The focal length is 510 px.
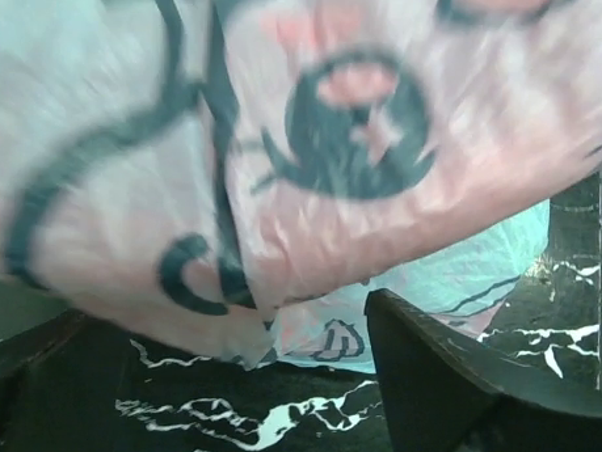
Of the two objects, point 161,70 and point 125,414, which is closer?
point 161,70

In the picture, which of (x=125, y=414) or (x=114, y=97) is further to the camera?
(x=125, y=414)

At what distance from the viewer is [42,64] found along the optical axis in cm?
6.7

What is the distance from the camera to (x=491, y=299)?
0.710ft

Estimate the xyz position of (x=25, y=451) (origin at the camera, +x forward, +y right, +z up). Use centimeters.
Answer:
(7.8, -4.4, -3.6)

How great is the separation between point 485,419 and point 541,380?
0.038ft

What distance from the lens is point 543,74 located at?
0.070 m

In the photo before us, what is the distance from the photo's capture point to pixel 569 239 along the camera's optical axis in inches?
12.14

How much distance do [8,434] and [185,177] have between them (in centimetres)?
4.7

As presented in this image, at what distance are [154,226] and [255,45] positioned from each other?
28mm

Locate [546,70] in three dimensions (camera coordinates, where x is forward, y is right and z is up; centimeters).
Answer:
(7.0, 3.2, 2.0)

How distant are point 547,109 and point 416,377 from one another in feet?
0.211

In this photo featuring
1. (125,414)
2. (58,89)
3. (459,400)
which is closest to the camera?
(58,89)

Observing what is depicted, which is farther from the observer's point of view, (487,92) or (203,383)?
(203,383)

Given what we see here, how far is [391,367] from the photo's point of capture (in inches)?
5.08

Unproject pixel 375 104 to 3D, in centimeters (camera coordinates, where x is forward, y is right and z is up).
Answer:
(7.0, 1.0, 1.6)

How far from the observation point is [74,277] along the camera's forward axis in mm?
70

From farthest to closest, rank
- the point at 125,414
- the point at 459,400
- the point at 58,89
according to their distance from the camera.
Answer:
the point at 125,414 → the point at 459,400 → the point at 58,89

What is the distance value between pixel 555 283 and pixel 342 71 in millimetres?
277

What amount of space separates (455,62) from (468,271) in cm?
15.2

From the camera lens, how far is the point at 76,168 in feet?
0.222

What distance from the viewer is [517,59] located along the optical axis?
70mm

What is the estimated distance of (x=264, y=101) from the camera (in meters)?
0.070
